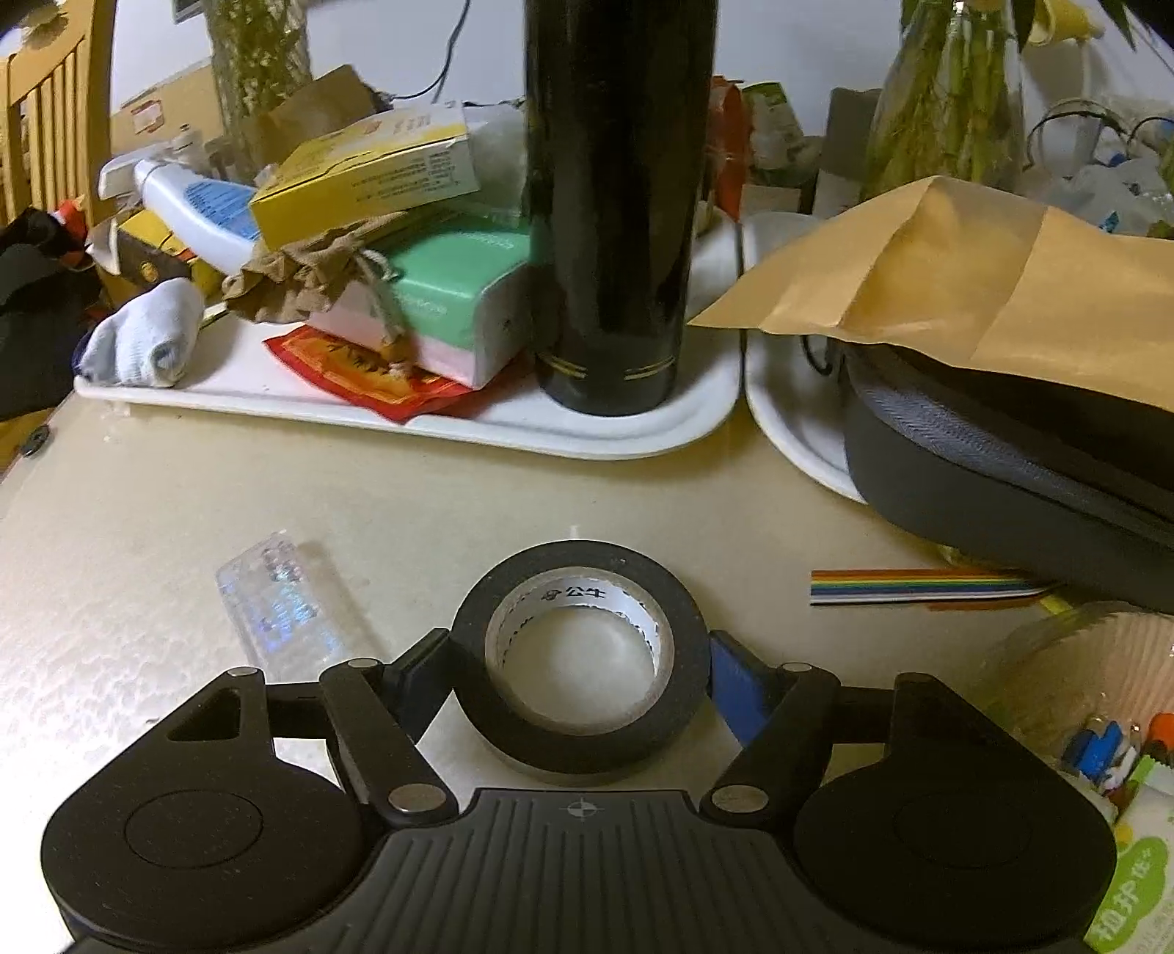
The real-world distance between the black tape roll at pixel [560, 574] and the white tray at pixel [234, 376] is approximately 0.227 metres.
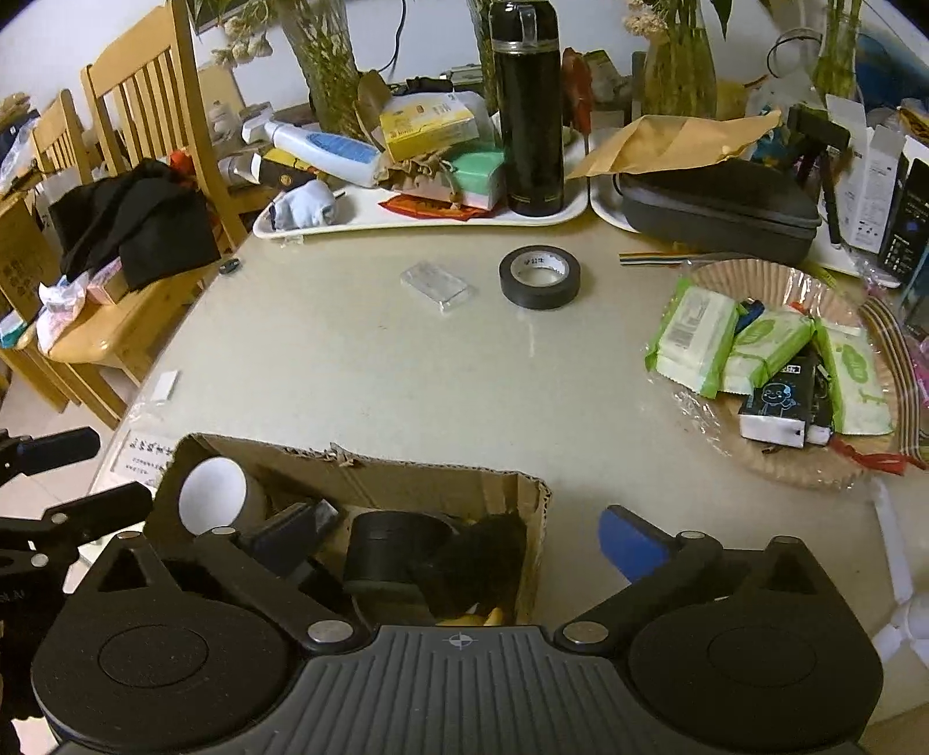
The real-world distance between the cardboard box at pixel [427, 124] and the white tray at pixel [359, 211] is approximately 0.146 metres.
